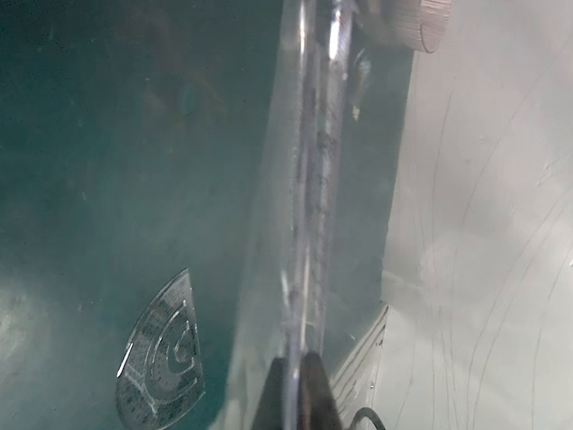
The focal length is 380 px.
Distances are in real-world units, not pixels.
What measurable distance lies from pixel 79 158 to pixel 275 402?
123 millimetres

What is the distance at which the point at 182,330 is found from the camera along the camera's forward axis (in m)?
0.240

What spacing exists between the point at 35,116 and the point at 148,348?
13.1 centimetres

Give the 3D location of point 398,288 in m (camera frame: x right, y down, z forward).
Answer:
(0.184, 0.108, 0.643)

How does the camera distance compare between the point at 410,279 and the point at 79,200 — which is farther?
the point at 410,279

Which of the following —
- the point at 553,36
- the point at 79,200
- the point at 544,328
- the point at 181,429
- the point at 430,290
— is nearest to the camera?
the point at 79,200

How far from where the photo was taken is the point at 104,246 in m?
0.177

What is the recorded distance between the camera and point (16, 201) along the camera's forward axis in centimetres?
14.1

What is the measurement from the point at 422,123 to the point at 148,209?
1.504 ft

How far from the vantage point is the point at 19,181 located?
0.458ft

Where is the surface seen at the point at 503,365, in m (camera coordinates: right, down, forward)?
(0.317, 0.202, 0.585)

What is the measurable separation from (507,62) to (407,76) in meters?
0.127

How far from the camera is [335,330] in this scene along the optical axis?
1.541ft

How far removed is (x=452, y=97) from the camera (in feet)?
1.684

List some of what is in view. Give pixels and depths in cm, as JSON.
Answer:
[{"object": "protractor", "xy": [164, 369], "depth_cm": 23.5}]

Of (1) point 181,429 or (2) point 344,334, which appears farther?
(2) point 344,334

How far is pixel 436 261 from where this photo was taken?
596 mm

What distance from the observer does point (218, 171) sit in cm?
22.7
